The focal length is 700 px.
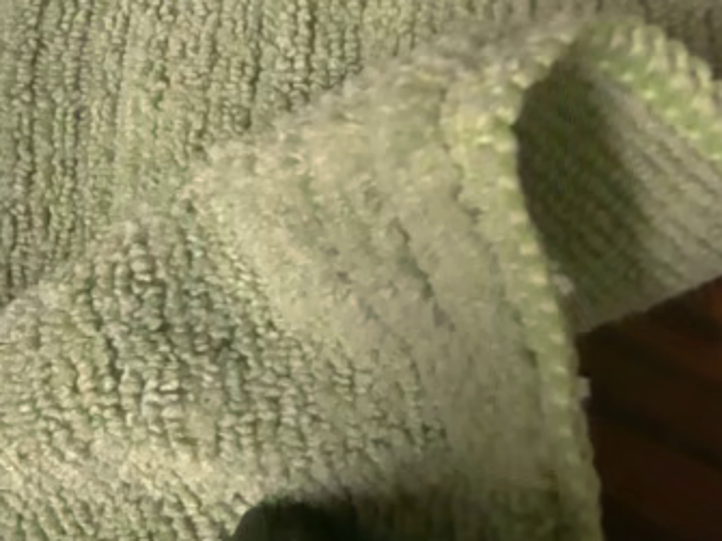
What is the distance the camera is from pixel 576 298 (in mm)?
90

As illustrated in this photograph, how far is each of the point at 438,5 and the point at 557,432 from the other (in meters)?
0.06

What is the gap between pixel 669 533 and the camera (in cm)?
8.8

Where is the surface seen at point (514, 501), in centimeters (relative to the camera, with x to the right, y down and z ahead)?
(1.8, 2.7, 8.3)

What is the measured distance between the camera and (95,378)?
0.09m

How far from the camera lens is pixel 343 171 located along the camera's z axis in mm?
89

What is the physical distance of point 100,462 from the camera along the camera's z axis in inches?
3.69

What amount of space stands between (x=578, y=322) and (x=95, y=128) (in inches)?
3.04

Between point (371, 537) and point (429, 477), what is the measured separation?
11 millimetres

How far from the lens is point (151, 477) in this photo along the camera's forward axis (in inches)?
3.65

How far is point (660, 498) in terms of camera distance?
88 millimetres

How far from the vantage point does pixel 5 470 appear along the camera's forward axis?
0.316ft

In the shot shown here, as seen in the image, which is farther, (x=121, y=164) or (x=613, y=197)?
(x=121, y=164)

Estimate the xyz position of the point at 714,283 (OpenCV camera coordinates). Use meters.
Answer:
(0.042, 0.002, 0.090)

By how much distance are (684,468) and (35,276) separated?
97 mm

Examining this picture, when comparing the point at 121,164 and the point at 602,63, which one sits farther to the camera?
the point at 121,164

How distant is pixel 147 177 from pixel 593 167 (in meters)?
0.06

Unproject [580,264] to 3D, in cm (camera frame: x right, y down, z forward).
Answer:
(2.7, -0.1, 9.0)

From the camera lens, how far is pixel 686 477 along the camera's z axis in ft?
0.29

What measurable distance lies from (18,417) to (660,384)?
3.39 inches
